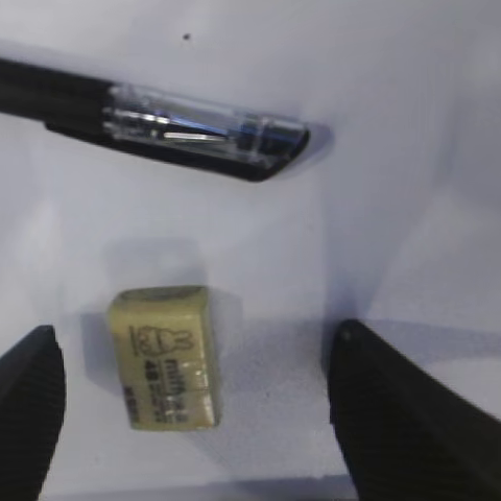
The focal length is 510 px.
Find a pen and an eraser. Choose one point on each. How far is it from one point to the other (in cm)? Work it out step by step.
Pen: pixel (125, 116), depth ≈ 9.7 cm
Eraser: pixel (167, 356), depth ≈ 11.2 cm
Offset in the image plane ≈ 5.0 cm
Depth offset = 11.2 − 9.7 = 1.5 cm
Straight-line distance = √(offset in the image plane² + depth offset²) = √(5.0² + 1.5²) = 5.2 cm
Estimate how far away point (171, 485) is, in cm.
14.4
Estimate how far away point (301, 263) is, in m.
0.113
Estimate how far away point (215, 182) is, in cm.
10.8
